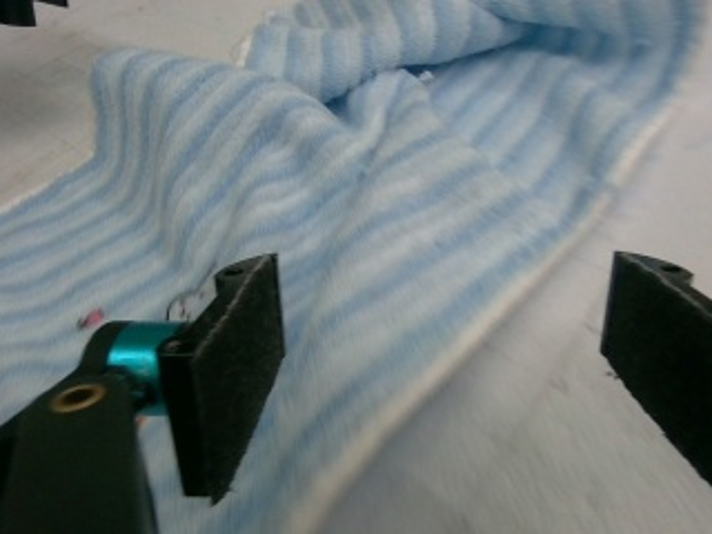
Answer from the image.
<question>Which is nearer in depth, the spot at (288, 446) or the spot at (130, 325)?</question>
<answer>That would be the spot at (130, 325).</answer>
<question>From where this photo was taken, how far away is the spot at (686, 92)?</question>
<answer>Somewhere near 8.3 inches.</answer>
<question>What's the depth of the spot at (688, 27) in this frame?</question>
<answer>The spot at (688, 27) sits about 8.5 inches away.</answer>
